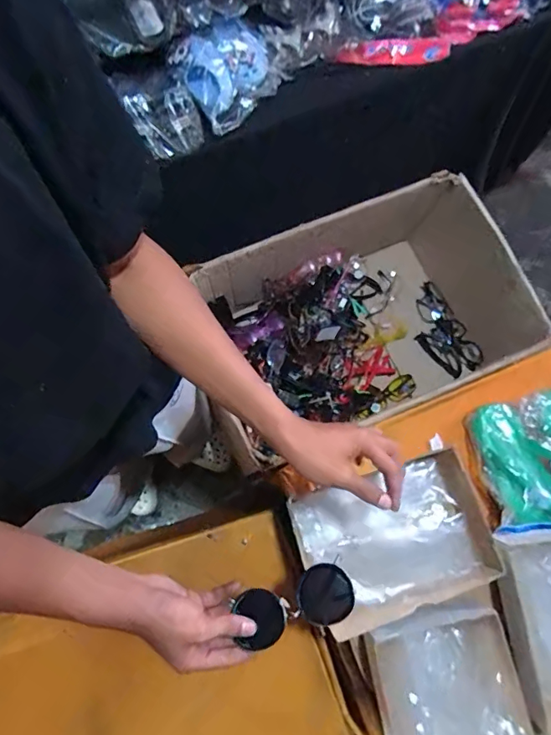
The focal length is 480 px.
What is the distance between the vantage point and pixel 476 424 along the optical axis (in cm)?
73.8

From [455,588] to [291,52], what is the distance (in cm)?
92.9

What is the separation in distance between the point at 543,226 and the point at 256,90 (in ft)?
3.939

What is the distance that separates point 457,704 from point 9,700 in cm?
61.1

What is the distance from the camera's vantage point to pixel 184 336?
1.509 ft

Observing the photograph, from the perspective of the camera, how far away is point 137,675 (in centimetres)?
68.9

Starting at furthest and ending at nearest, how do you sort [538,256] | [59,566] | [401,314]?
1. [538,256]
2. [401,314]
3. [59,566]

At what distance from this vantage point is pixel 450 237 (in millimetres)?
1125

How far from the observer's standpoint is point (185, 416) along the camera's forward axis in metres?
0.711

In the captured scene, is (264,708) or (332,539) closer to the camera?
(332,539)

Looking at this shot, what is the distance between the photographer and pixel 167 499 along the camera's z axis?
1.404 m

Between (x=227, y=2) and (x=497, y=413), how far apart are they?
33.21 inches

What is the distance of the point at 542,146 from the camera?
1713mm

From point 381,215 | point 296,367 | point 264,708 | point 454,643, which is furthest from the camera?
point 381,215

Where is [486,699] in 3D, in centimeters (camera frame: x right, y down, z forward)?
(23.8, 37.3, 53.5)

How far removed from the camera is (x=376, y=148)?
3.145ft

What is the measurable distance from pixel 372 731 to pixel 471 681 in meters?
0.207

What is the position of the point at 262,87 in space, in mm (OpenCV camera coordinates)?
(-24, -522, 889)

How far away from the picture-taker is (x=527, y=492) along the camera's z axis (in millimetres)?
677

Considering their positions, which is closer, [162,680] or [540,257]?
[162,680]

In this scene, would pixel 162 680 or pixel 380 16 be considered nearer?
pixel 162 680

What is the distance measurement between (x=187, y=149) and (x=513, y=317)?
87.7cm

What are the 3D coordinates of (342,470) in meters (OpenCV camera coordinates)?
(0.067, 0.101, 0.470)
